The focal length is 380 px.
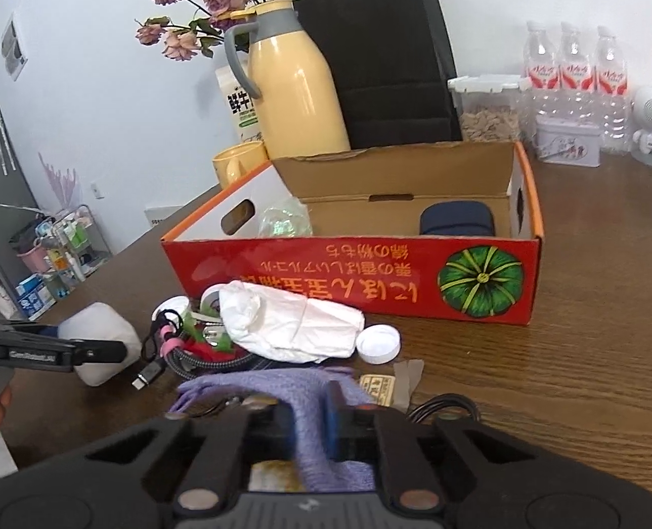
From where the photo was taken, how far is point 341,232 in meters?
0.42

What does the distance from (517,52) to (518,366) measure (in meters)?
0.58

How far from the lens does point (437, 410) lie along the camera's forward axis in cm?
19.8

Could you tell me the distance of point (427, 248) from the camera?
235mm

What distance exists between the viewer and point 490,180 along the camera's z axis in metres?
0.41

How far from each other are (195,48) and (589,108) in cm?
71.3

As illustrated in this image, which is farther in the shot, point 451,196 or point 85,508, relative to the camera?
point 451,196

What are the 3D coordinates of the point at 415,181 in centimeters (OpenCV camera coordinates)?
(10.9, -10.3, 44.6)

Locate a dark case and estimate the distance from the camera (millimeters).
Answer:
(457, 222), 318 millimeters

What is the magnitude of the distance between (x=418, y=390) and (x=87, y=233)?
2.01 metres

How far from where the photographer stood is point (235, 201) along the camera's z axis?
1.439ft

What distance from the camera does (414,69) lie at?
54.4cm

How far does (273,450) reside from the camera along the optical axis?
0.09m

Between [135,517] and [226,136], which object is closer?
[135,517]

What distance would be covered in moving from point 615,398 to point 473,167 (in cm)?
30.6

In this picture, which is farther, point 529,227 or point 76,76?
point 76,76

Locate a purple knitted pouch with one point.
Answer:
[310,391]

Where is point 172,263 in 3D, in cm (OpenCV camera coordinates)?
(-15.3, -0.3, 35.4)

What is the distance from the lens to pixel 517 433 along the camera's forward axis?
6.86 inches
